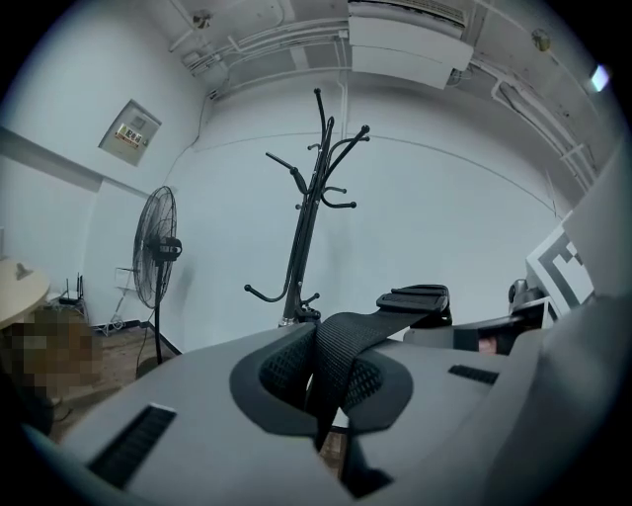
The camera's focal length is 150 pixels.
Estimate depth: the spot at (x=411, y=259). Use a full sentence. The estimated depth of the spot at (x=411, y=259) from the camera is 82.1 cm.
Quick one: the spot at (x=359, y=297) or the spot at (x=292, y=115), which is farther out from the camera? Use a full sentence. Of the spot at (x=292, y=115) and the spot at (x=359, y=297), the more remote from the camera is the spot at (x=292, y=115).
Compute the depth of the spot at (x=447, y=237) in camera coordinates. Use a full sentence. The spot at (x=447, y=237) is at a depth of 79.1 cm.
